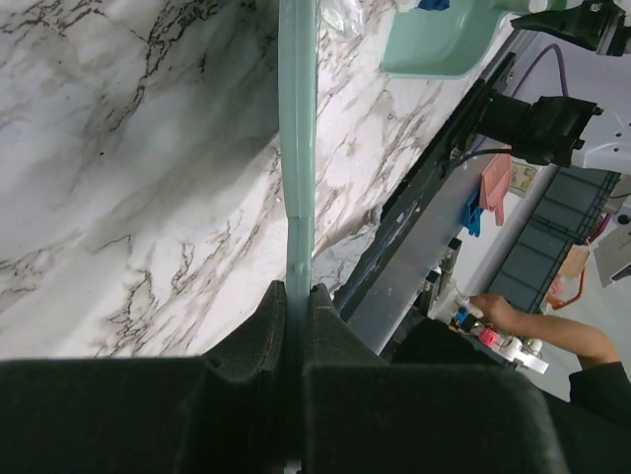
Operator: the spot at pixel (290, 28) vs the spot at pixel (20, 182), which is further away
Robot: The spot at pixel (20, 182).
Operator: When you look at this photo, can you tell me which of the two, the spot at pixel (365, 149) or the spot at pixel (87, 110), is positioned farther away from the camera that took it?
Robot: The spot at pixel (365, 149).
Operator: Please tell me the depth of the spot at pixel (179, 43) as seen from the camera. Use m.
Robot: 0.151m.
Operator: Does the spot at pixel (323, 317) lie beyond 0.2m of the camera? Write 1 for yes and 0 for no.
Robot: 0
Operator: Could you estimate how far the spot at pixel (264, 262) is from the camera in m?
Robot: 0.289m.
